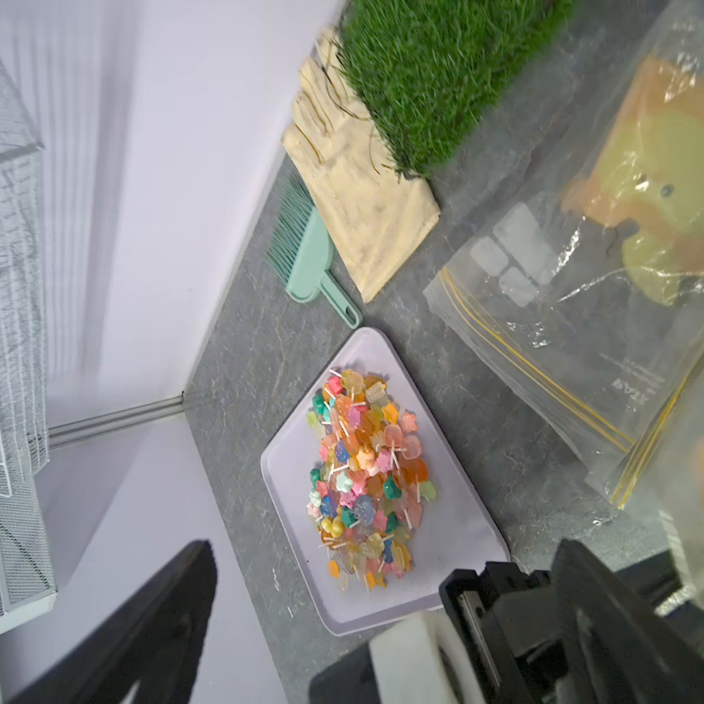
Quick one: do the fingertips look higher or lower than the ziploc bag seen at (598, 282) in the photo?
lower
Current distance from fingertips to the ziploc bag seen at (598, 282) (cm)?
around 24.7 centimetres
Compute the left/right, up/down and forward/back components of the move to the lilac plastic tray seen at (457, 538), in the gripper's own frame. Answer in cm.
right: 7.4 centimetres / down: 24.4 centimetres / forward: 20.4 centimetres
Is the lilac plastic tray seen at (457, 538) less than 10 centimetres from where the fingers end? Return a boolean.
false
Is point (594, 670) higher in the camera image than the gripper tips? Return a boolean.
false
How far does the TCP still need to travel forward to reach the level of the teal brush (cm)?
around 42.0 centimetres
